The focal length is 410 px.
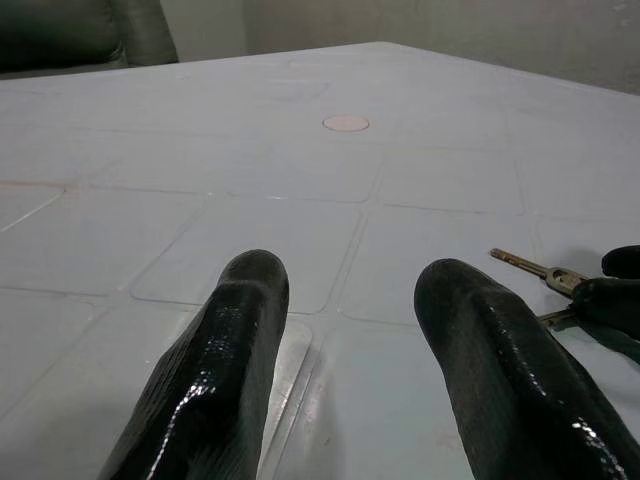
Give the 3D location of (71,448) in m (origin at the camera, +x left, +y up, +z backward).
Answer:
(0.088, -0.073, -0.140)

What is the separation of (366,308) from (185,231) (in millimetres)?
127

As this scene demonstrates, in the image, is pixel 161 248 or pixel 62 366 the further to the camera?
pixel 161 248

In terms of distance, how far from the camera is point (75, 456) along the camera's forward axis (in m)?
0.137

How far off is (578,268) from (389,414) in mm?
145

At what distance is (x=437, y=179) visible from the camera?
1.034ft

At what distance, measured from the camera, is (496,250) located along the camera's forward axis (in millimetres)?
237

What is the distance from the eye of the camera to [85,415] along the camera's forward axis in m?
0.150

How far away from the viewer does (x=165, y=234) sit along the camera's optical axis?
0.251 m

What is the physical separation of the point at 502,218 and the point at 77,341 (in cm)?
25.0

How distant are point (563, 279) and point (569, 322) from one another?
0.030 metres

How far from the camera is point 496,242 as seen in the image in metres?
0.244

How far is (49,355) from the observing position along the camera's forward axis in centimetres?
17.3

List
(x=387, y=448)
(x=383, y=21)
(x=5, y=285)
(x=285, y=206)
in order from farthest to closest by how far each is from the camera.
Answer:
(x=383, y=21), (x=285, y=206), (x=5, y=285), (x=387, y=448)

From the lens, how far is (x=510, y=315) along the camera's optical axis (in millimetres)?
71

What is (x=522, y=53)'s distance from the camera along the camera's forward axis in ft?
2.762

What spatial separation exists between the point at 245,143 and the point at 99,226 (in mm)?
159

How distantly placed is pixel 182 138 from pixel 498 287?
364 millimetres

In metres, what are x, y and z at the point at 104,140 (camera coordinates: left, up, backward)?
(0.208, 0.092, -0.382)

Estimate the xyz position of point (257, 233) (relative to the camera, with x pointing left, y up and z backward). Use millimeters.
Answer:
(41, 3, -252)

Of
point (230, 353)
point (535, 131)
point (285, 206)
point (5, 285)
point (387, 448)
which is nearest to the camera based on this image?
point (230, 353)

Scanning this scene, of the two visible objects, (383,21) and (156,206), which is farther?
(383,21)

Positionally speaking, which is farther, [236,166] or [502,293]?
[236,166]
